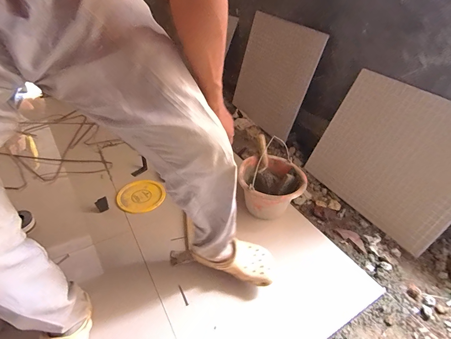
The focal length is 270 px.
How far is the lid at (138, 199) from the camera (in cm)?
110.4
